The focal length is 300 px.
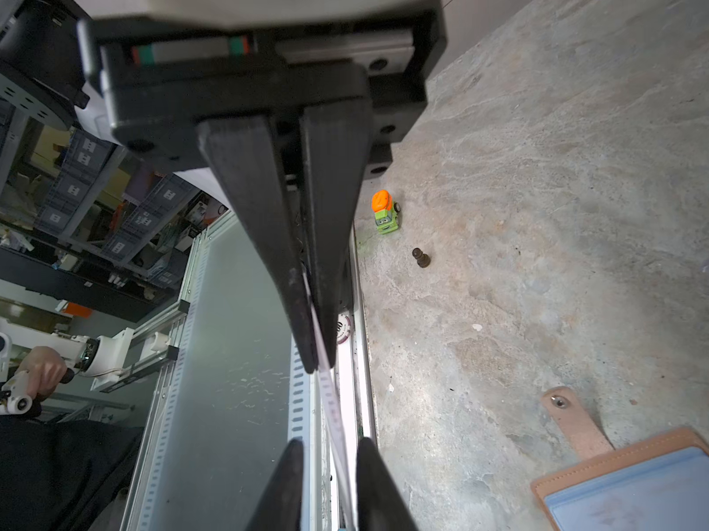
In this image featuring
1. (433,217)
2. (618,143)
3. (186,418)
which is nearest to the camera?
(618,143)

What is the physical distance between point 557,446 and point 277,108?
29.5 centimetres

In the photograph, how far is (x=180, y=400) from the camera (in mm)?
571

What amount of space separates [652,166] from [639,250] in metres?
0.078

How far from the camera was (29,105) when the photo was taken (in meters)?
0.245

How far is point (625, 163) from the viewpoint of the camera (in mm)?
310

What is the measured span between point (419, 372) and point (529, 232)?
7.00 inches

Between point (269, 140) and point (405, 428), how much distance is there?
1.006 feet

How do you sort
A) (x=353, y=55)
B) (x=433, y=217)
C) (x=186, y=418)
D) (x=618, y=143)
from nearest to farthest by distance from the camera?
(x=353, y=55) → (x=618, y=143) → (x=433, y=217) → (x=186, y=418)

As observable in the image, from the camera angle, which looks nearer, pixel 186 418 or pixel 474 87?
pixel 474 87

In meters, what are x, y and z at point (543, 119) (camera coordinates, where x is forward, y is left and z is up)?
(0.380, -0.217, 0.157)

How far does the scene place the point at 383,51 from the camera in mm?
89

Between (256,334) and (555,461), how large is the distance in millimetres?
434

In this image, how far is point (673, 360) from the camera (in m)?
0.232

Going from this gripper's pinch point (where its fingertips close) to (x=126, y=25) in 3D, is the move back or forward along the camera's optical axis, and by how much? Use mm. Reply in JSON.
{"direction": "back", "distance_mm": 20}

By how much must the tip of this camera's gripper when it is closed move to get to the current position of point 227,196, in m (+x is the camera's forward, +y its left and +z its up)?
(0.000, 0.032, 0.076)

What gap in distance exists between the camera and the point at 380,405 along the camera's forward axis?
1.106ft

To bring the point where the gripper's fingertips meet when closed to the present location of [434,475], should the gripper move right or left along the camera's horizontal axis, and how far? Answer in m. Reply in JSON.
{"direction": "right", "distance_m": 0.082}

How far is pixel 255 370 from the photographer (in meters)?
0.478

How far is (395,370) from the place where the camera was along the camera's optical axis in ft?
1.134

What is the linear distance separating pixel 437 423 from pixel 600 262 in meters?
0.199

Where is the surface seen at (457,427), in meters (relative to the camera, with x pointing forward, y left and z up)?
(0.286, -0.096, -0.144)

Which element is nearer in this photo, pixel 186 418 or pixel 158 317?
pixel 186 418

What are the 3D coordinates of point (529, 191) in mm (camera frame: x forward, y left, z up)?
(351, -188, 74)

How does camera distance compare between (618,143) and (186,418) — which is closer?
(618,143)

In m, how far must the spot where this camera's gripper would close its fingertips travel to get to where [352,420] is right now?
0.280

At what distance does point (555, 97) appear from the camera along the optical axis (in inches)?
15.11
